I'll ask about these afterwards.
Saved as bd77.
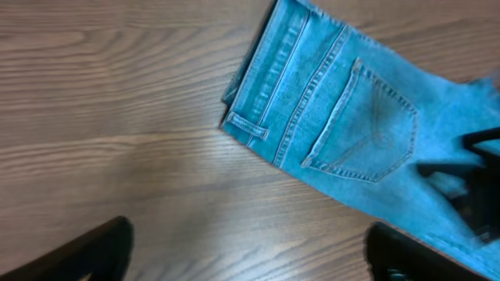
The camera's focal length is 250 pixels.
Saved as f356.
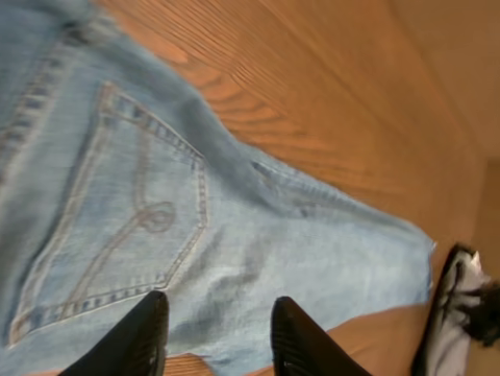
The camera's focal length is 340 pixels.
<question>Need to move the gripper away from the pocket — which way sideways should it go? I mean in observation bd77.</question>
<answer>left</answer>
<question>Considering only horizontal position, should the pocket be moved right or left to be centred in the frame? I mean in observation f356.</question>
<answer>right</answer>
